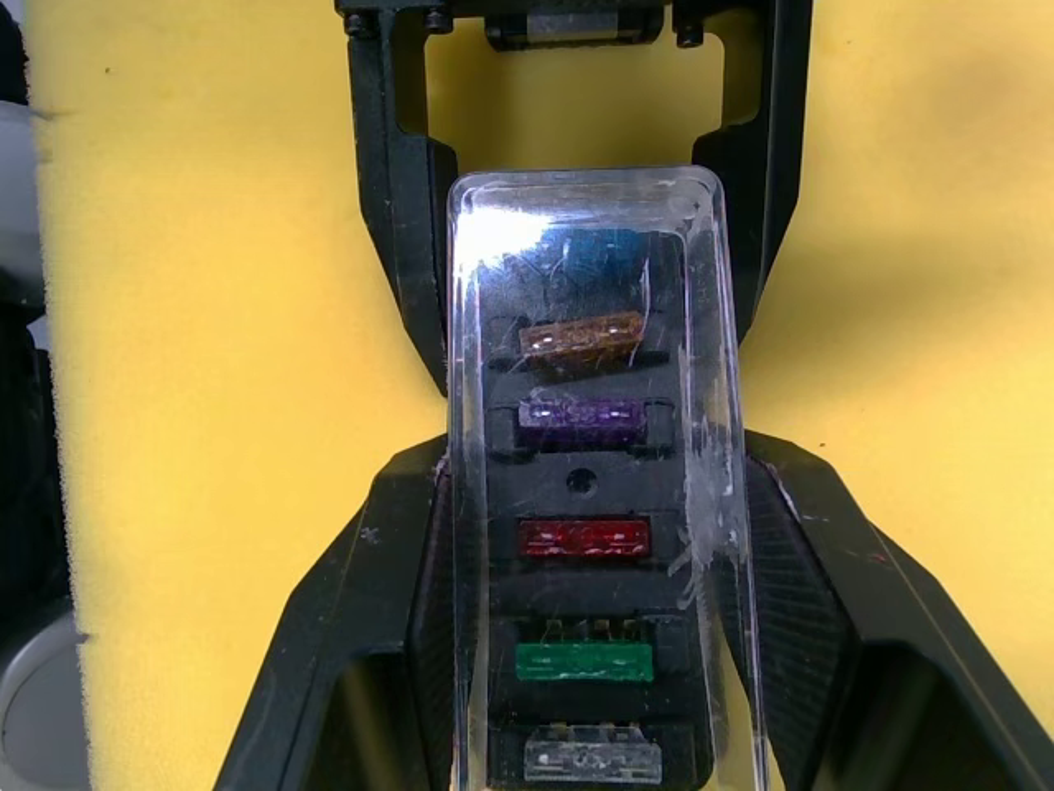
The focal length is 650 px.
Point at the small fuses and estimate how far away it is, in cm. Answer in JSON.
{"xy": [583, 539], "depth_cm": 8.4}
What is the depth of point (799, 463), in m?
0.08
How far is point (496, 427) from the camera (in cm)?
8.8
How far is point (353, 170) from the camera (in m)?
0.14
